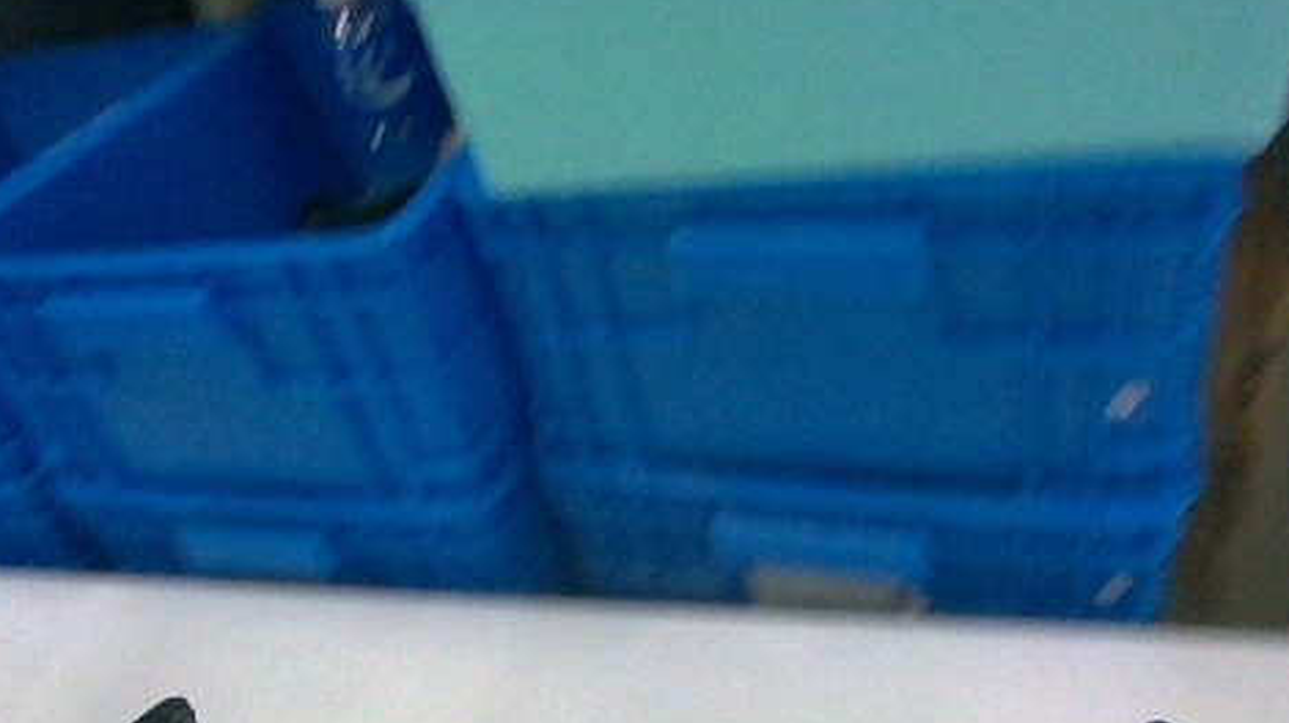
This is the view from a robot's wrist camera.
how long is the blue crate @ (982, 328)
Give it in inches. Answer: 11.7 inches.
